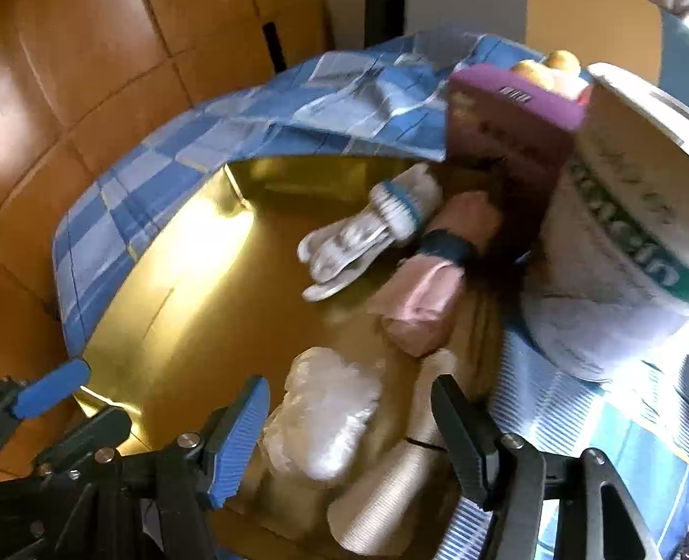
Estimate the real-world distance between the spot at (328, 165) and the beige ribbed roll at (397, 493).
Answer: 25.0cm.
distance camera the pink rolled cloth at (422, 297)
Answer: 16.2cm.
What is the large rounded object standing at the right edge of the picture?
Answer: A pale tub with a green label band
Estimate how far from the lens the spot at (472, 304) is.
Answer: 17.1cm.
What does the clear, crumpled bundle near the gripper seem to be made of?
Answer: It seems to be made of thin, see-through plastic.
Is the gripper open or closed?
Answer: Open
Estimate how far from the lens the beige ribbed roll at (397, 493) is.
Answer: 10.7cm.
